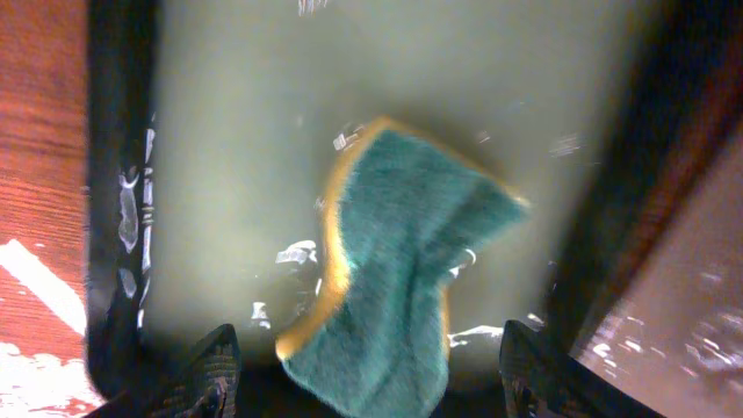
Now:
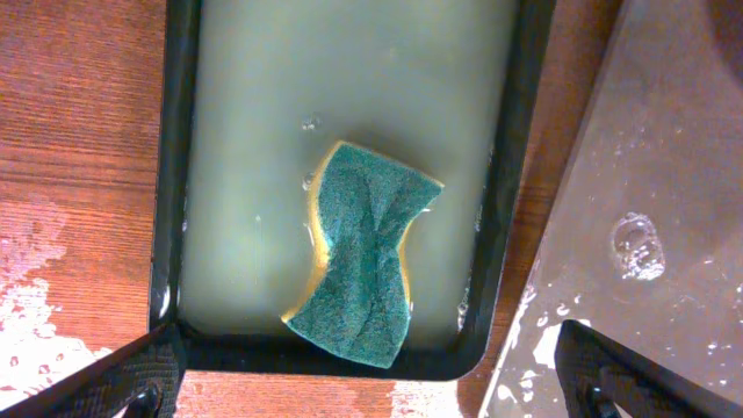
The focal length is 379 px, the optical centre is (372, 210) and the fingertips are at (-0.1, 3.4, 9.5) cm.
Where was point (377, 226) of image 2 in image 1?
[421, 250]
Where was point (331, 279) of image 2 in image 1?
[350, 311]
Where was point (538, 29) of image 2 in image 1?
out of view
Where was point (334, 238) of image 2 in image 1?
[360, 261]
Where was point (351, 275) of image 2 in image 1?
[376, 314]
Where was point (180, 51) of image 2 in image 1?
out of view
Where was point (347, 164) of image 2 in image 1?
[391, 161]
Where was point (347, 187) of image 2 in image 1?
[386, 196]
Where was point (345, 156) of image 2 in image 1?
[388, 148]
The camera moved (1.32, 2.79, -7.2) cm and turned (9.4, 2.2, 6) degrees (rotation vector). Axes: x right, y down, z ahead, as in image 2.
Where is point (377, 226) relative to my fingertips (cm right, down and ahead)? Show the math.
Same point in image 1: (421, 250)
Lens distortion: small
Without the rotation = (421, 250) rotated by (-9.4, -2.2, -6) degrees = (415, 309)
Parallax in y = 309 - 226 = 83 px
Pixels from centre = 309 - 210 = 99 px
Depth = (focal length * move down - pixels from centre * move ahead) / parallax = (379 * 2.79 - 99 * (-7.2)) / 83 = (1057.41 - (-712.8)) / 83 = 1770.21 / 83 = 21.3 cm
Right of the camera = (x - centre x) * depth / focal length = (377 - 372) * 21.3 / 379 = 0.3 cm
Down from the camera = (y - centre y) * depth / focal length = (226 - 210) * 21.3 / 379 = 0.9 cm
From the fingertips = (right, down, depth) - fingertips = (0.3, 0.9, 21.3) - (-0.1, 3.4, 9.5) = (0.4, -2.5, 11.8) cm
Between the fingers? no
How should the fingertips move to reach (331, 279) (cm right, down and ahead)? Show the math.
Same point in image 1: (350, 311)
Lens distortion: small
Without the rotation = (350, 311) rotated by (-9.4, -2.2, -6) degrees = (348, 384)
Parallax in y = 384 - 279 = 105 px
Pixels from centre = 384 - 210 = 174 px
Depth = (focal length * move down - pixels from centre * move ahead) / parallax = (379 * 2.79 - 174 * (-7.2)) / 105 = (1057.41 - (-1252.8)) / 105 = 2310.21 / 105 = 22.0 cm
Right of the camera = (x - centre x) * depth / focal length = (331 - 372) * 22.0 / 379 = -2.4 cm
Down from the camera = (y - centre y) * depth / focal length = (279 - 210) * 22.0 / 379 = 4.0 cm
From the fingertips = (right, down, depth) - fingertips = (-2.4, 4.0, 22.0) - (-0.1, 3.4, 9.5) = (-2.3, 0.6, 12.5) cm
Between the fingers? no
